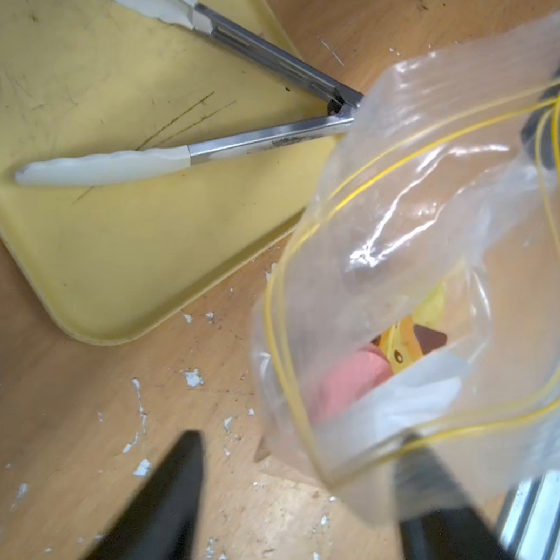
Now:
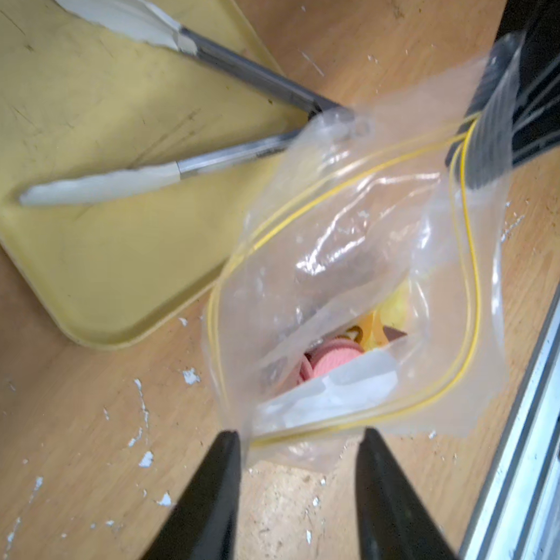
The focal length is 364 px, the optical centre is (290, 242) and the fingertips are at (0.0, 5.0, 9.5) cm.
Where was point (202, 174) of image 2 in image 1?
[214, 161]
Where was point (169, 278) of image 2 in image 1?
[175, 271]
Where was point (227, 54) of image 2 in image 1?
[245, 34]
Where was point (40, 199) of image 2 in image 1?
[39, 177]
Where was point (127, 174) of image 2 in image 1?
[134, 155]
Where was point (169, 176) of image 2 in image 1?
[179, 160]
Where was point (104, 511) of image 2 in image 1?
[93, 524]
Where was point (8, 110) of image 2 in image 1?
[8, 82]
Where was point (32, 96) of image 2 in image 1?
[33, 69]
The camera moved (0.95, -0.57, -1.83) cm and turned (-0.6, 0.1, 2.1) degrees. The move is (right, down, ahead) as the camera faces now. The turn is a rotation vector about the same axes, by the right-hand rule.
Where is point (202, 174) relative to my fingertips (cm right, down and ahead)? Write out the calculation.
Same point in image 1: (214, 161)
Lens distortion: small
With the camera's turn undone = (214, 161) rotated by (0.6, -0.1, -2.1) degrees = (210, 160)
Parallax in y = 160 - 174 = -14 px
Pixels from centre = 160 - 242 = -82 px
Depth = (focal length × move down - pixels from centre × move ahead) / parallax = (364 × (-0.57) - (-82) × (-1.83)) / (-14) = (-207.48 - 150.06) / (-14) = -357.54 / (-14) = 25.5 cm
Right of the camera ≈ -6.2 cm
Down from the camera ≈ -4.5 cm
From the fingertips = (right, down, depth) - fingertips = (-6.2, -4.5, 25.5) - (0.0, 5.0, 9.5) = (-6.2, -9.5, 16.0) cm
Would the fingertips close on that exact spot? no
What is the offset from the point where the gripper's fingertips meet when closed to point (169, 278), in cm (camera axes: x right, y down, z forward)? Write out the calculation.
Same point in image 1: (175, 271)
Lens distortion: small
With the camera's turn undone = (175, 271) rotated by (0.6, -0.1, -2.1) degrees = (175, 271)
Parallax in y = 271 - 278 = -7 px, too small to triangulate
Depth ≈ 24.4 cm
Right of the camera = (x - centre x) × depth / focal length = (169 - 290) × 24.4 / 364 = -8.1 cm
Down from the camera = (y - centre y) × depth / focal length = (278 - 242) × 24.4 / 364 = 2.4 cm
From the fingertips = (right, down, depth) - fingertips = (-8.1, 2.4, 24.4) - (0.0, 5.0, 9.5) = (-8.1, -2.6, 14.9) cm
Would the fingertips close on that exact spot? no
